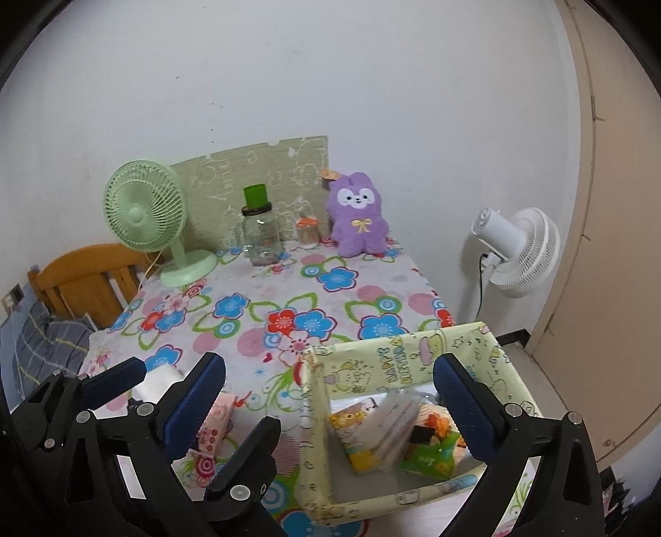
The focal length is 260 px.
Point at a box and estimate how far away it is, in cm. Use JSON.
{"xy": [363, 368], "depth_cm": 24.8}
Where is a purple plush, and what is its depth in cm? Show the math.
Position in the image: (354, 200)
Edge pixels: (332, 220), (381, 210)
Size in the image = √((381 − 332)² + (220 − 210)²) = 50 px
Physical size ≈ 11.9 cm
Depth = focal length × physical size / size in the image = 260 × 11.9 / 50 = 61.9 cm
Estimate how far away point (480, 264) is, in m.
0.646
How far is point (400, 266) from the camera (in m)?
0.541
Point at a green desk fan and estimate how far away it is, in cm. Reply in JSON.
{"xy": [143, 200], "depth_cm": 39.3}
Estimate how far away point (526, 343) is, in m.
1.063
